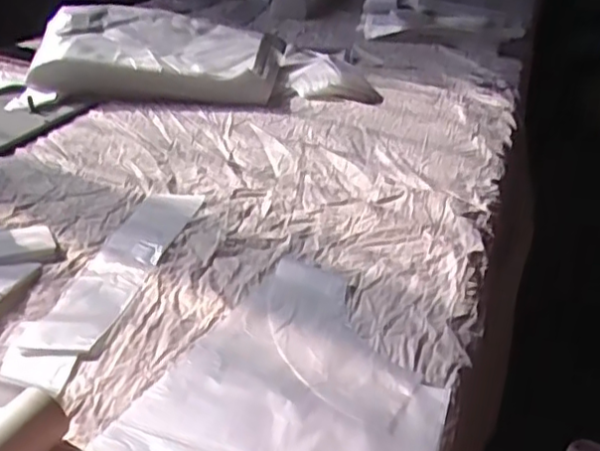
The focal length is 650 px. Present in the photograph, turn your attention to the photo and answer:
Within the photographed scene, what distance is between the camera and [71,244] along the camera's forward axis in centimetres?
63.7

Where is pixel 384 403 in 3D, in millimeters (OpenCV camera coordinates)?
(60, 126, 462)

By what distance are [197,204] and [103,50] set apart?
0.422m

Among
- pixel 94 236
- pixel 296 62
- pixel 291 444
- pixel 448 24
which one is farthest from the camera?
pixel 448 24

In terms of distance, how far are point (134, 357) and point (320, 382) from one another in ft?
0.476

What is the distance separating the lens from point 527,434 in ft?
6.398

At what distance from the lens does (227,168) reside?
0.792 m

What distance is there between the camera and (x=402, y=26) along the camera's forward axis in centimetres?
131.2

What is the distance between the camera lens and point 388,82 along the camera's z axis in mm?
1082

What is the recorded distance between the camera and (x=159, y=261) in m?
0.610

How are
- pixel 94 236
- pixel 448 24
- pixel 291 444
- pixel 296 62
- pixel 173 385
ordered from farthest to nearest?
pixel 448 24 → pixel 296 62 → pixel 94 236 → pixel 173 385 → pixel 291 444

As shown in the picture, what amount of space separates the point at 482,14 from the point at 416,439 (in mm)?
1003

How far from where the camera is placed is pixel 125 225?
0.667 meters

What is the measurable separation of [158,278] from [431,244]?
0.266m

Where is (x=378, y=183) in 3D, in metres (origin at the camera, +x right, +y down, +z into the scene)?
(0.091, -0.049, 0.750)

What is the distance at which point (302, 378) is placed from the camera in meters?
0.483

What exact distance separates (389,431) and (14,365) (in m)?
0.283

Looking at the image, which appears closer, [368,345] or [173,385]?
[173,385]

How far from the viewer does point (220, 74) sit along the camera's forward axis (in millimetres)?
991

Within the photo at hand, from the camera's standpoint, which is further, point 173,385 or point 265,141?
point 265,141

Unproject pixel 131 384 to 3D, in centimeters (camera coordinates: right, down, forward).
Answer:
(-12.3, 11.6, 47.3)

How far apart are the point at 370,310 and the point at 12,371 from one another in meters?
0.287
